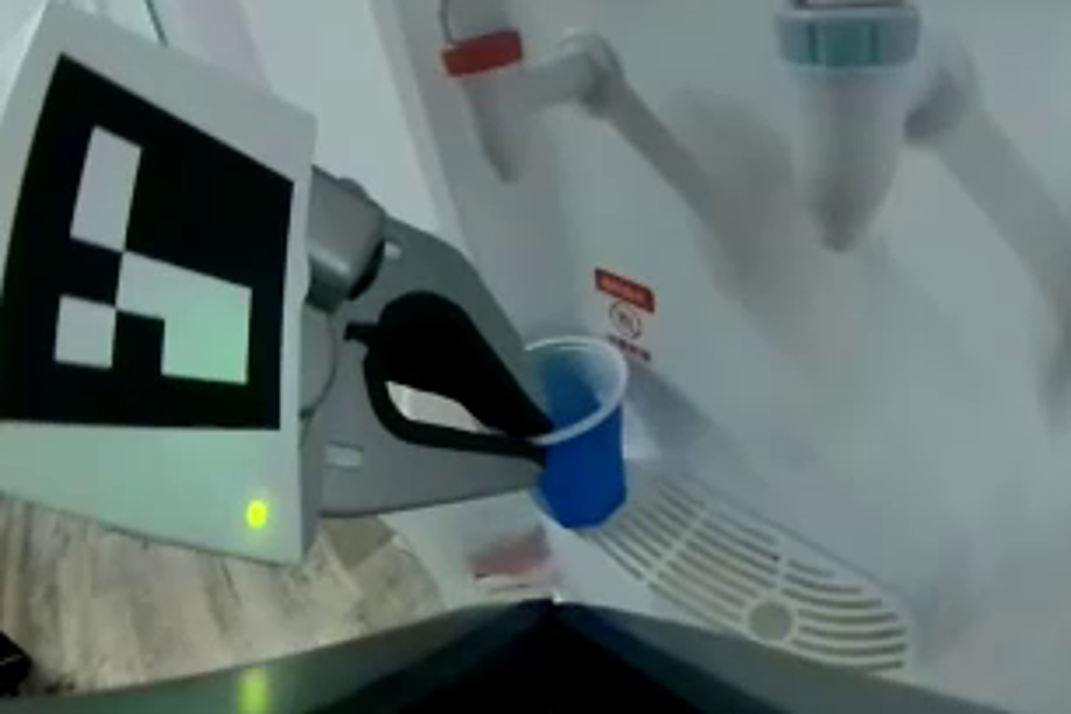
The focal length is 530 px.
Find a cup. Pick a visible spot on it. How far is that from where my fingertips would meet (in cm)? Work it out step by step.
Where the fingertips would meet: pixel (522, 600), depth ≈ 10.7 cm
Cup: pixel (582, 432), depth ≈ 21.2 cm
Forward = object depth - fingertip depth = 21.2 - 10.7 = 10.5 cm
Right of the fingertips ≈ 1.8 cm
Down from the fingertips ≈ -2.0 cm
Total distance = √(forward² + right² + down²) = √(10.5² + 1.8² + (-2.0)²) = 10.8 cm
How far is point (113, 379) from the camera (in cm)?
6.6
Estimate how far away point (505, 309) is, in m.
0.277
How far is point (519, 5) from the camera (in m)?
0.181
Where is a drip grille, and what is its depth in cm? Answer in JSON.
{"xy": [775, 579], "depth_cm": 22.3}
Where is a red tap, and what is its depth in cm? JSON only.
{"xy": [488, 54], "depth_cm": 14.4}
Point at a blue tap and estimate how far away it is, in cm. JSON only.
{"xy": [841, 47], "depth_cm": 7.3}
